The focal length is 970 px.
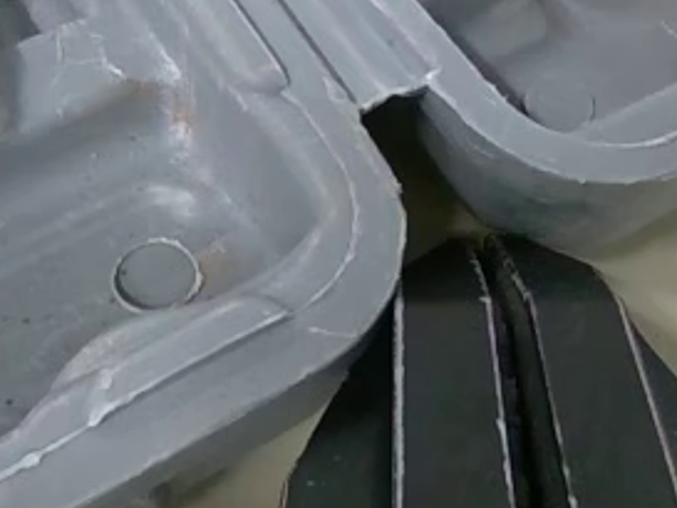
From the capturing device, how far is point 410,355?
0.259 ft

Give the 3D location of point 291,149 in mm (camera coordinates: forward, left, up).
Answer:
(81, 4, 9)

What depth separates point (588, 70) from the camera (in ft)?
0.347

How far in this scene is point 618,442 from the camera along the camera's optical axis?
0.066m

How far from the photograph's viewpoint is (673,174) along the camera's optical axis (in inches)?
3.26

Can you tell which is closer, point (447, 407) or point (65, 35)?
point (447, 407)

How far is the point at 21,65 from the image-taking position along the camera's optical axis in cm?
9.5

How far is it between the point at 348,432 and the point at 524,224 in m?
0.031

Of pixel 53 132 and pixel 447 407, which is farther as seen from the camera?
pixel 53 132

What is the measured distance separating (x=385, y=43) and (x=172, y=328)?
0.034m

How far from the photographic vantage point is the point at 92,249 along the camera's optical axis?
0.095 meters

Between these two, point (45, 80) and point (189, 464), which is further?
point (45, 80)

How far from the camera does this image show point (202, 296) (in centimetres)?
9.4

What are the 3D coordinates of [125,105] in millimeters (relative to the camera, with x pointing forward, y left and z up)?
(96, 21, 15)

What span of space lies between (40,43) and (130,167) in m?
0.015

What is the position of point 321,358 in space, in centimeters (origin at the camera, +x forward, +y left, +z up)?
(7.1, 0.1, -0.7)

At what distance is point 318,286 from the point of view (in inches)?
2.93

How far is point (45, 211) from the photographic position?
0.311 ft

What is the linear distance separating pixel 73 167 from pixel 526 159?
44mm
